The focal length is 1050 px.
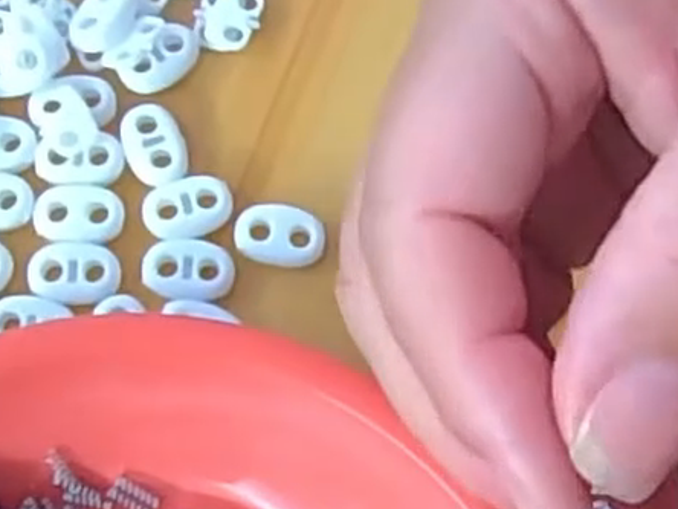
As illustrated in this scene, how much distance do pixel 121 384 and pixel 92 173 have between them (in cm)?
5.7

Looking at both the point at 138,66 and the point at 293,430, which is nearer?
the point at 293,430

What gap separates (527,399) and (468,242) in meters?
0.020

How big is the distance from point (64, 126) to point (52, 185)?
0.015 m

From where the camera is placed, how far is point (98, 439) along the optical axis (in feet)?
0.788

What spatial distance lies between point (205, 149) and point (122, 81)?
2.7 cm

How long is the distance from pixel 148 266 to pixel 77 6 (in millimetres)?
75

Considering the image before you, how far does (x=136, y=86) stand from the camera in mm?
269

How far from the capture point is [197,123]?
273 mm

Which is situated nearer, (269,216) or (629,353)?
(629,353)

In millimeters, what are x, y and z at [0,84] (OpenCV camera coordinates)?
(-87, -43, 262)

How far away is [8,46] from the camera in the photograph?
26.3cm

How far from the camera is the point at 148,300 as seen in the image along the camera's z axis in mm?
255

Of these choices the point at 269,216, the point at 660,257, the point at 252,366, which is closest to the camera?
the point at 660,257

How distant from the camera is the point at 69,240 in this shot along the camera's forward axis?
0.256 m

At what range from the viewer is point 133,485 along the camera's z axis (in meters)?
0.245

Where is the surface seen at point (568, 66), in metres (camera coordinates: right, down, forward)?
(0.028, -0.023, 0.131)

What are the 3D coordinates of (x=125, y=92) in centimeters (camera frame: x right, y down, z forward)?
(-5.6, -4.2, 27.0)

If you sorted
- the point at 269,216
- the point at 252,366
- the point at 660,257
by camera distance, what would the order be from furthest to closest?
the point at 269,216, the point at 252,366, the point at 660,257

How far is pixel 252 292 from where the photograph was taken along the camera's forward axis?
0.852ft

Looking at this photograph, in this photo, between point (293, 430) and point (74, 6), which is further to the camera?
point (74, 6)

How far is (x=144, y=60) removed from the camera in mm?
268

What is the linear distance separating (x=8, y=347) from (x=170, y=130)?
0.070 meters
